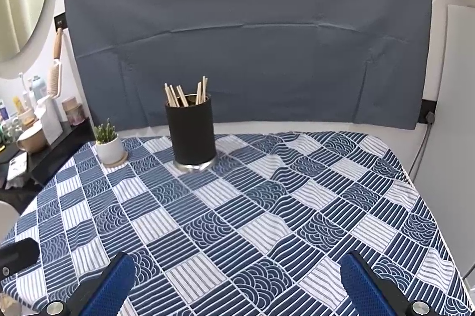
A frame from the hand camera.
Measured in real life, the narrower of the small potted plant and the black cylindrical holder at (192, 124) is the small potted plant.
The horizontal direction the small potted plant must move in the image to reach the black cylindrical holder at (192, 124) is right.
